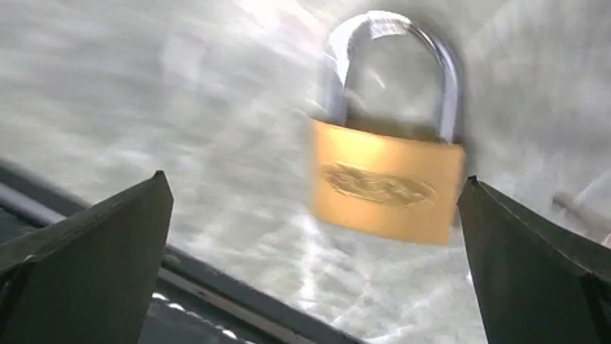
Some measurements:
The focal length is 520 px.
Input: In this picture, how far from the camera is the padlock seen at (390,187)? Answer in cm. No need to be exact. Answer in a sentence.
Output: The distance from the camera to the padlock seen at (390,187) is 23 centimetres.
Input: In this picture, how far from the camera is the shackle? Answer in cm. No need to be exact. Answer in a sentence.
Output: The distance from the camera to the shackle is 22 centimetres.
Input: The padlock seen at (390,187) width? Answer in cm. No need to be exact. Answer in a sentence.
Output: The padlock seen at (390,187) has a width of 6 centimetres.
Input: How much distance lies between the padlock seen at (390,187) and the shackle seen at (352,34), point to point? Answer in cm. No need to be exact. Answer in a sentence.
Output: distance from the padlock seen at (390,187) to the shackle seen at (352,34) is roughly 7 centimetres
Input: How long is the padlock seen at (390,187) in actual size? Answer in cm. No need to be exact. Answer in a sentence.
Output: The span of the padlock seen at (390,187) along its longest direction is 10 centimetres.
